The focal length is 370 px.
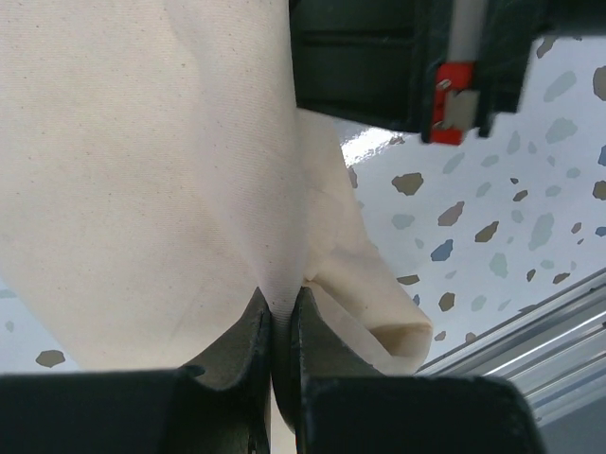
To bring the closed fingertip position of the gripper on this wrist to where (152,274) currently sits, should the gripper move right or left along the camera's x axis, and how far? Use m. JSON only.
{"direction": "left", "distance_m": 0.084}

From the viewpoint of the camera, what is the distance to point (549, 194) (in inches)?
9.57

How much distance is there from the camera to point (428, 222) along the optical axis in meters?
0.242

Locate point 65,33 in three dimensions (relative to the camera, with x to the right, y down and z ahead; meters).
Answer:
(-0.110, -0.089, 0.165)

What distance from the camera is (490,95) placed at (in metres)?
0.082

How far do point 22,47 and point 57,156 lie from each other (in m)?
0.049

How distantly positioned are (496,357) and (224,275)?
0.229 m

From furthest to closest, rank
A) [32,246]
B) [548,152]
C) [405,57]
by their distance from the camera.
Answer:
[548,152], [32,246], [405,57]

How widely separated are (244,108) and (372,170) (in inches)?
4.33

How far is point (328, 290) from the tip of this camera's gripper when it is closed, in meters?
0.081

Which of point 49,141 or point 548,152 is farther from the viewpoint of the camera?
point 548,152

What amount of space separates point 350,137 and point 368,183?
30 mm

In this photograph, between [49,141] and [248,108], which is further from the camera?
[49,141]

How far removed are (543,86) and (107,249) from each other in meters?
0.270

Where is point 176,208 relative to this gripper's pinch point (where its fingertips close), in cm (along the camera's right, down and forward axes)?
(-6.5, -3.6, 5.5)

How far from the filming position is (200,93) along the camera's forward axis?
0.564 feet

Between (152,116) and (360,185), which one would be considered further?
(360,185)

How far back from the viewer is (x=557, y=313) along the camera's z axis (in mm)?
284

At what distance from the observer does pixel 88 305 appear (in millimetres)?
223

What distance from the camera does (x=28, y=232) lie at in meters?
0.201

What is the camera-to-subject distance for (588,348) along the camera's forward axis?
30.1cm

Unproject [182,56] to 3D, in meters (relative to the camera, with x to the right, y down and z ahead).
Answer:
(-0.058, -0.080, 0.168)

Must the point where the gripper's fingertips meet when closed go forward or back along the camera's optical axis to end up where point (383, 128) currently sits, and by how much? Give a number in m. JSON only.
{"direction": "back", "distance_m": 0.036}

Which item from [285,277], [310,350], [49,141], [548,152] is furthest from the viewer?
[548,152]

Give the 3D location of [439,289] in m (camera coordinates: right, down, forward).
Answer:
(0.093, 0.043, 0.263)

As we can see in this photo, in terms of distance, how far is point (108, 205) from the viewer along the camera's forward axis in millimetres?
198

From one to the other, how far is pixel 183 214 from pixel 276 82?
0.342 feet
